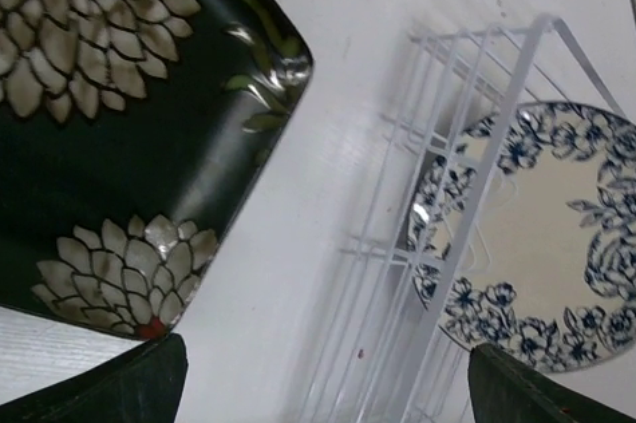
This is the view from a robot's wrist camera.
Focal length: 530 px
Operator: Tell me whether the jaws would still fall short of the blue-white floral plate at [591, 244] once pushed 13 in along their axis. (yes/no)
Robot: no
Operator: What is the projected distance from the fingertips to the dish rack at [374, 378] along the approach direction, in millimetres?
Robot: 190 mm in the pointing direction.
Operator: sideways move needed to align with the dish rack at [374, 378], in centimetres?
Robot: 3.4 cm to the right, approximately.
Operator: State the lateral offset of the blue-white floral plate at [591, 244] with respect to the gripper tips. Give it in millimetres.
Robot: Looks like 200 mm to the right.
